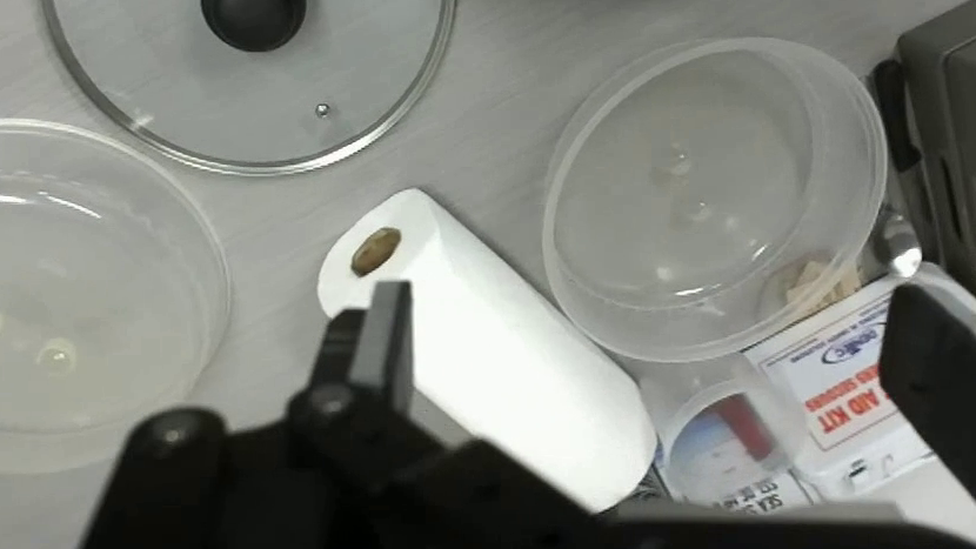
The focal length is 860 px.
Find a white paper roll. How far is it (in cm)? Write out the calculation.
Pixel: (521, 380)
Opposite edges: (348, 230), (641, 477)
Apparent size = √((641 − 348)² + (477 − 230)²) = 383 px
Real size ≈ 27.8 cm
Distance from the camera = focal length × real size ÷ apparent size = 860 × 27.8 ÷ 383 = 62.4 cm
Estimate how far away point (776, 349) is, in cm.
68.3
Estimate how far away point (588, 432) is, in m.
0.61
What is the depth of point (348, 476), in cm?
10.2
